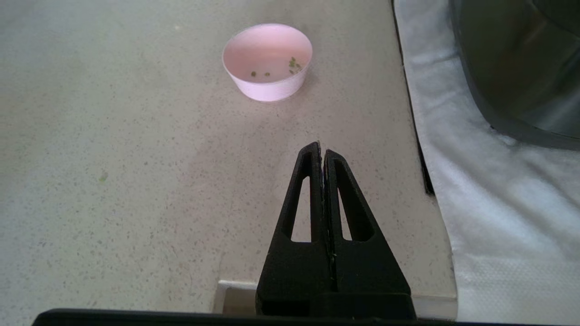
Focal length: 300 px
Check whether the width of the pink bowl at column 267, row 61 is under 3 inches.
no
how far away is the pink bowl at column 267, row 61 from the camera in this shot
around 452 millimeters
